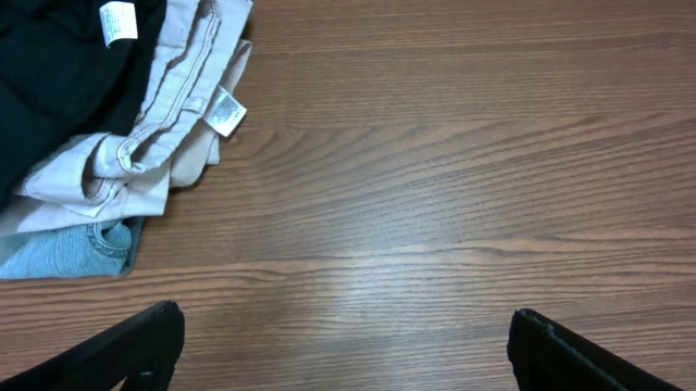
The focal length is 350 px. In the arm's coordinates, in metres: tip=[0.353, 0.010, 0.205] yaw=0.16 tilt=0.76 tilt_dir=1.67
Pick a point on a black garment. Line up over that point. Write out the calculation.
Black garment: pixel (73, 80)
Going straight down, the gripper lands at: (332, 309)
Error right in the picture ~ -0.183 m
Error up in the picture ~ 0.148 m
Picture right, in the arm's axes = (cos(yaw), sin(yaw)) = (cos(0.16), sin(0.16)) = (0.987, 0.159)
Picture up, in the arm's axes = (-sin(yaw), cos(yaw)) = (-0.159, 0.987)
Move = error right * picture right + error up * picture up = -0.183 * (0.987, 0.159) + 0.148 * (-0.159, 0.987) = (-0.204, 0.117) m
Goal = tip + move = (0.353, 0.010) + (-0.204, 0.117) = (0.149, 0.127) m
Length of the move = sqrt((-0.204)**2 + 0.117**2) = 0.235 m
Already lined up (within 0.02 m)? 0.235 >= 0.02, so no
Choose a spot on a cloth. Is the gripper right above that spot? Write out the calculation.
Cloth: pixel (81, 250)
Going straight down, the gripper lands at: (332, 309)
Error right in the picture ~ -0.188 m
Error up in the picture ~ 0.039 m
Picture right, in the arm's axes = (cos(yaw), sin(yaw)) = (cos(0.16), sin(0.16)) = (0.987, 0.159)
Picture up, in the arm's axes = (-sin(yaw), cos(yaw)) = (-0.159, 0.987)
Move = error right * picture right + error up * picture up = -0.188 * (0.987, 0.159) + 0.039 * (-0.159, 0.987) = (-0.192, 0.009) m
Goal = tip + move = (0.353, 0.010) + (-0.192, 0.009) = (0.161, 0.019) m
Length of the move = sqrt((-0.192)**2 + 0.009**2) = 0.192 m
Lined up (within 0.02 m)? 0.192 >= 0.02, so no
